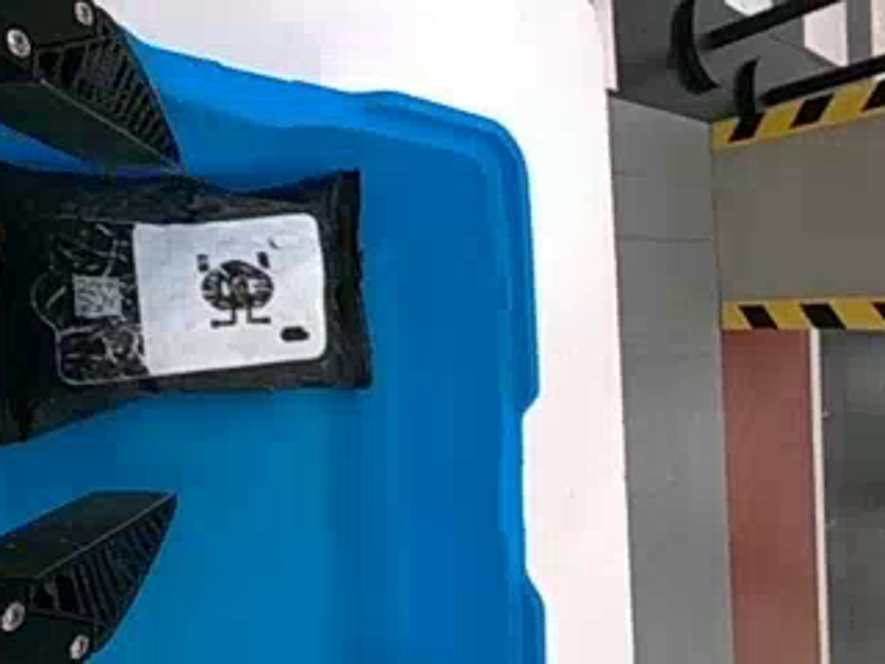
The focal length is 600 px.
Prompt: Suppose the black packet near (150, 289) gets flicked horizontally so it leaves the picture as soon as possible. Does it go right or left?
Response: left

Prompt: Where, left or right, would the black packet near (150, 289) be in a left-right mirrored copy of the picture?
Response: right

